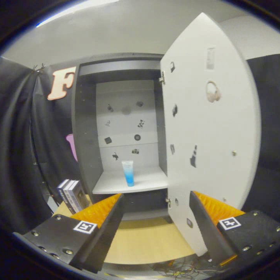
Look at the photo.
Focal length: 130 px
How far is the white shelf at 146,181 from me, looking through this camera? 55.8 centimetres
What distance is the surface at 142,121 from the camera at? 76.5 centimetres
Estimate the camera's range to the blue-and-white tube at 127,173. 52.4 centimetres
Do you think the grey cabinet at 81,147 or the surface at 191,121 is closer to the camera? The surface at 191,121
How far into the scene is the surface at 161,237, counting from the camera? 45.2 centimetres
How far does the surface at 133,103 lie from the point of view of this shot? 75.0 centimetres
